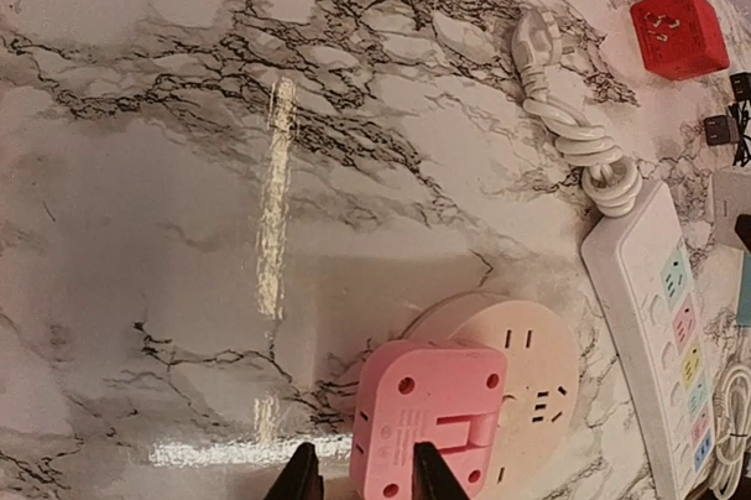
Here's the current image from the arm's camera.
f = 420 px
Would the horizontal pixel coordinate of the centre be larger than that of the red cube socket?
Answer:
no
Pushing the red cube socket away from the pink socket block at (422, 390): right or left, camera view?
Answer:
right
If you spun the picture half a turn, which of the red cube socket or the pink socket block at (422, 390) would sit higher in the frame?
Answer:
the pink socket block
